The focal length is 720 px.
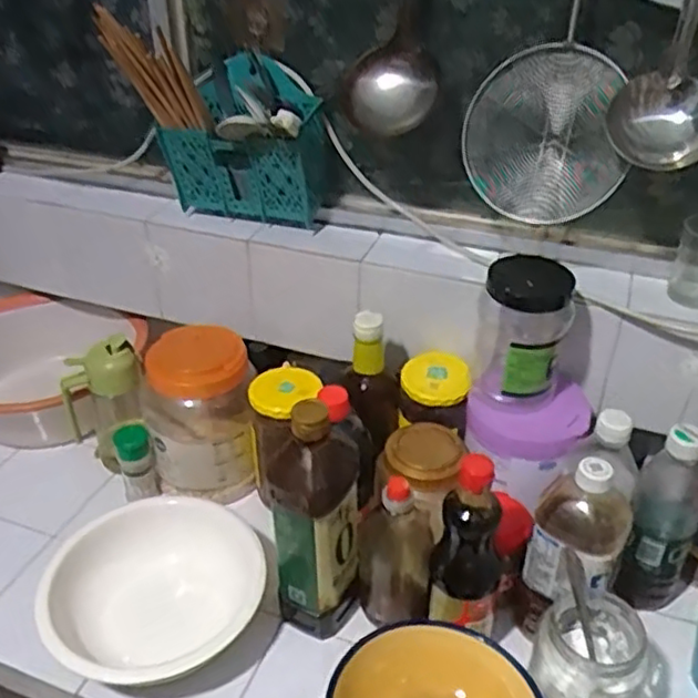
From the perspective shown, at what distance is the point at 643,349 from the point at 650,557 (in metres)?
0.216

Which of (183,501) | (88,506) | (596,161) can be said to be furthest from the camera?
(88,506)

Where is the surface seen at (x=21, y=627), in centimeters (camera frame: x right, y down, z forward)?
(-34.7, 29.5, 76.1)

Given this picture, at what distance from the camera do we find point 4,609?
76.9cm

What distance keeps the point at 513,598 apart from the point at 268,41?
2.304ft

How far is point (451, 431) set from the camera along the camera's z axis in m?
0.806

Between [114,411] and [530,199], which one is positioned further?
[114,411]

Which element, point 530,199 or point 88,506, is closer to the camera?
point 530,199

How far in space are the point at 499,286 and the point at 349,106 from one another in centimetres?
28.0

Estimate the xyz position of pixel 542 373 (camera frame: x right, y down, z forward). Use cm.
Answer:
(19.7, 2.5, 73.0)

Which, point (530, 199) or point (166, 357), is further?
point (166, 357)

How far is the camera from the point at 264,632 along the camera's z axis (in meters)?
0.732

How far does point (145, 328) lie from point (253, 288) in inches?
8.09

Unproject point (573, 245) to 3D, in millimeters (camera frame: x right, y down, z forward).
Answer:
(257, -119, 822)

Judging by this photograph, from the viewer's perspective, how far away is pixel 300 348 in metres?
0.969

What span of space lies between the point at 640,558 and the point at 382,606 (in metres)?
0.268

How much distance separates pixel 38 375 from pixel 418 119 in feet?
2.393

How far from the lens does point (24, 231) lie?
1.096m

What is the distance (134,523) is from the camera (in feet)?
2.591

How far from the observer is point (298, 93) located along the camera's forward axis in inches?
34.03

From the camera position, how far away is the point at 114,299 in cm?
104.0

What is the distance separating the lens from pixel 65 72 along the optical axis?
0.841m

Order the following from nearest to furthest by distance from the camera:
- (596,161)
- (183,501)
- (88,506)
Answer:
(596,161) < (183,501) < (88,506)
